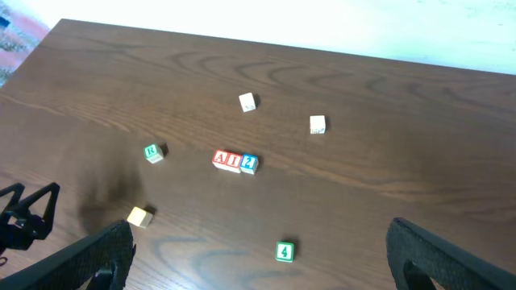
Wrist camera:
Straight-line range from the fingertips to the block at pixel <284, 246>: 0.399 m.
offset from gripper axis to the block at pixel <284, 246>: Right: 0.049 m, down: 0.287 m.
